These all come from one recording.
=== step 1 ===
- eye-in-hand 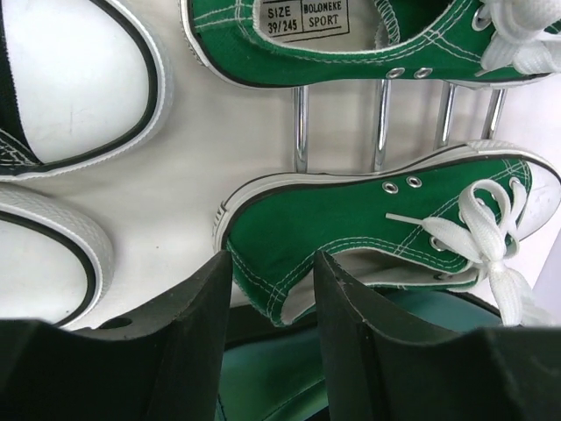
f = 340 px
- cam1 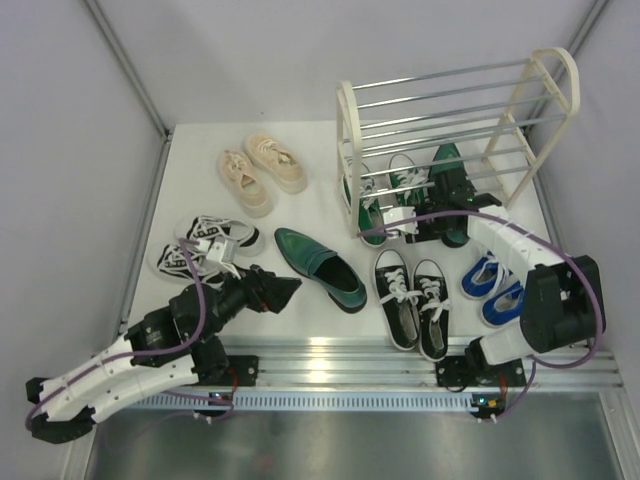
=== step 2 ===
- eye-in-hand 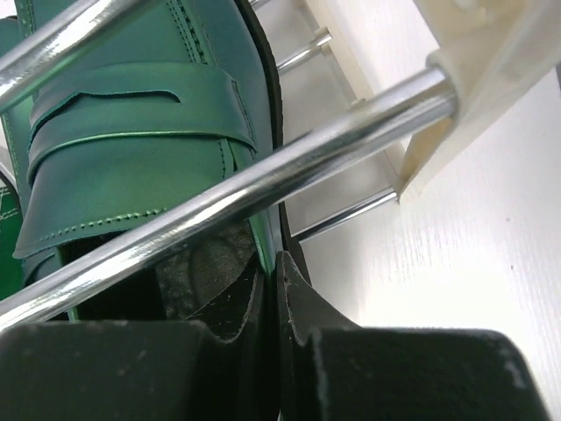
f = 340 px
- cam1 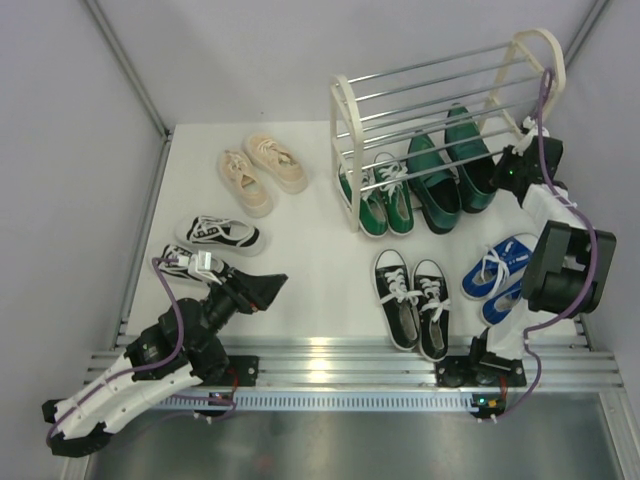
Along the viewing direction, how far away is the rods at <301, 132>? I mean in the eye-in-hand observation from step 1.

~8.7 inches

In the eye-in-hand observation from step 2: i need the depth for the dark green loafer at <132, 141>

~4.2 inches

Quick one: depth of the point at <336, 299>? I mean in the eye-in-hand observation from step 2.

~9.7 inches

